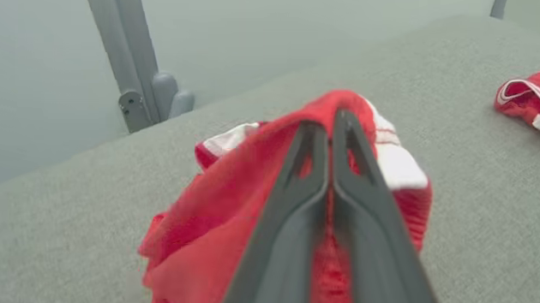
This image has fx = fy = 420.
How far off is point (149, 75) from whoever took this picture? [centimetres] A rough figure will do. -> About 72 cm.
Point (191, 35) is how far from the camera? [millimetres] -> Somewhere near 714 mm.
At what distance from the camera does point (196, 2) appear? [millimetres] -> Looks like 681 mm.
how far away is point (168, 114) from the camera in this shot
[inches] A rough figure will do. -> About 31 in.
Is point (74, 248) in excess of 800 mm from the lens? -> No
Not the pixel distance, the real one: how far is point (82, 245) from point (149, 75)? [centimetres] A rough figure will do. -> approx 44 cm
